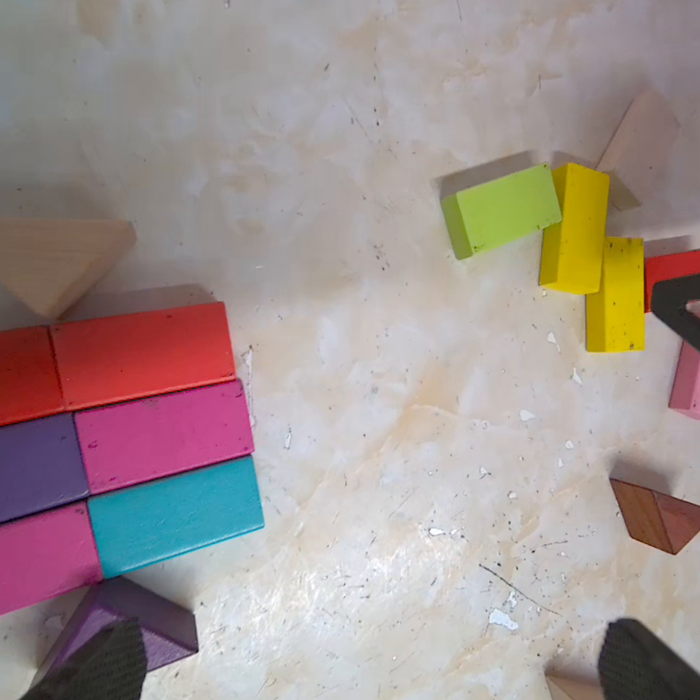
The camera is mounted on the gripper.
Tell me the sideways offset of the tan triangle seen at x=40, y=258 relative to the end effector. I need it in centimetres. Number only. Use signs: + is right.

-10.2

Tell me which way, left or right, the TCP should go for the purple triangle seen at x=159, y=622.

left

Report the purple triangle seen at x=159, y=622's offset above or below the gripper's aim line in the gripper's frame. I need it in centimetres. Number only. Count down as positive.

6.8

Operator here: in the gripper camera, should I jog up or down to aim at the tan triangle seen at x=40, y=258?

up

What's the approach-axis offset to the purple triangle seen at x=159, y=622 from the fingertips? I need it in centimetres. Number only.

5.9

